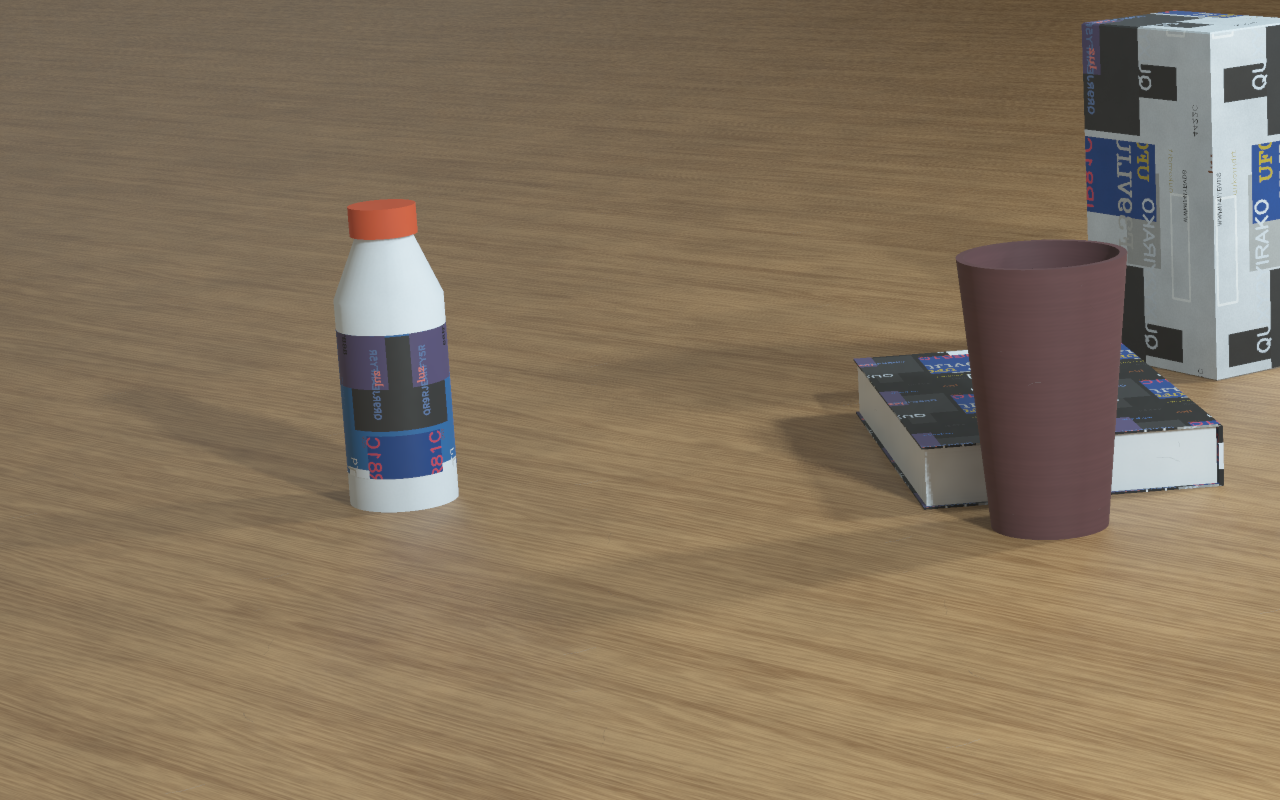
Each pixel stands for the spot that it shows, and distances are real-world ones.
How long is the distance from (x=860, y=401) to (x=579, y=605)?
32.4 centimetres

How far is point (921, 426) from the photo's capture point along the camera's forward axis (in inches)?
52.73

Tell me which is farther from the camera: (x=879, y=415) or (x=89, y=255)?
(x=89, y=255)

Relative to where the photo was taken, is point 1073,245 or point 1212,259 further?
point 1212,259

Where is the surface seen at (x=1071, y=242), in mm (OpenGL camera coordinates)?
(178, 65, -1274)

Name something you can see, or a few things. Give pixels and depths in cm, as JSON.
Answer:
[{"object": "cup", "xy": [1045, 380], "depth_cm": 122.9}]

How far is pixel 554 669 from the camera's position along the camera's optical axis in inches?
44.08

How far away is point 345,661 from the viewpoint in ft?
3.756

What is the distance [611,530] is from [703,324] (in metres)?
0.440

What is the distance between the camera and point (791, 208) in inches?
83.21

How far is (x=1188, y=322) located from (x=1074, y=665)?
471 mm

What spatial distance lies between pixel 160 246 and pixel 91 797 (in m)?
1.140

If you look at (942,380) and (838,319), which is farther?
(838,319)

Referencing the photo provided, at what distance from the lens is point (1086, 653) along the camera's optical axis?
110.0cm

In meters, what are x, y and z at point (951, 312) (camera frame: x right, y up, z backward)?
(0.174, 0.049, -1.723)

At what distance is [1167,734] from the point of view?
1.010 metres

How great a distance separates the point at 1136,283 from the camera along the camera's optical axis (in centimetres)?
155.2

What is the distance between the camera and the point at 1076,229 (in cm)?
196.3
